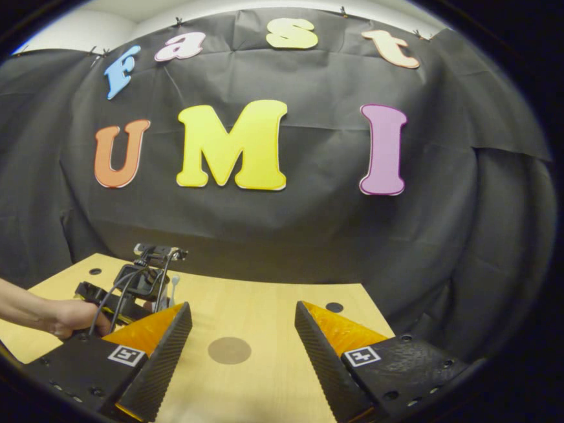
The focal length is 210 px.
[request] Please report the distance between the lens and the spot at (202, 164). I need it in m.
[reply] The depth is 0.590 m.
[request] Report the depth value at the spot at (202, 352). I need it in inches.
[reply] The spot at (202, 352) sits about 12.4 in away.
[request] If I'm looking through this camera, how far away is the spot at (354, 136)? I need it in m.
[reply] 0.538 m or so.
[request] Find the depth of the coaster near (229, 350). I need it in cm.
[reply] About 33.8 cm from the camera.
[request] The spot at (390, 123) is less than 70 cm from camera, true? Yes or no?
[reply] Yes
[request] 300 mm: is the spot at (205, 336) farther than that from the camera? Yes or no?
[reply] Yes
